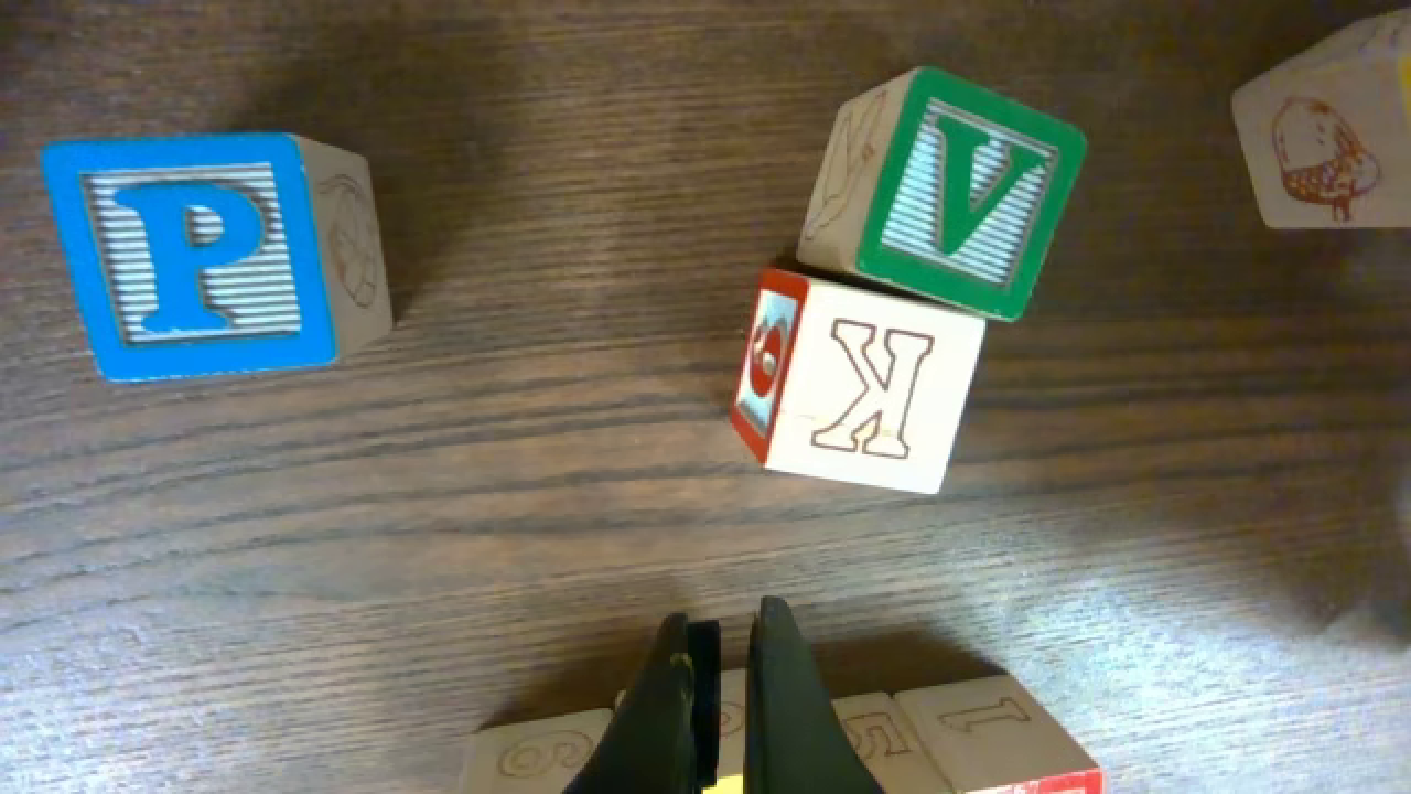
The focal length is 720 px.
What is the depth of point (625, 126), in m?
0.12
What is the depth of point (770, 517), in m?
0.15
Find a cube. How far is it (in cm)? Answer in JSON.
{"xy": [217, 223], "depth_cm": 9.2}
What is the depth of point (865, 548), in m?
0.15
